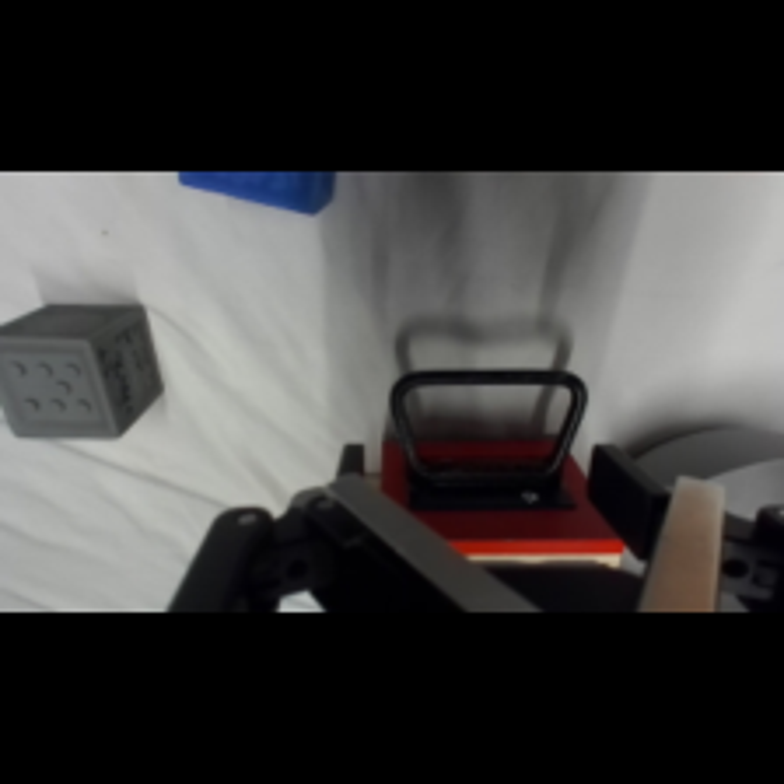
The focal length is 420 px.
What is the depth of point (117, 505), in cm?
30.7
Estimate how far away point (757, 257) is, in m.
0.22
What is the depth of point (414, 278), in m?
0.23
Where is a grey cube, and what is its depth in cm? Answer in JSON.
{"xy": [78, 369], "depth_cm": 20.5}
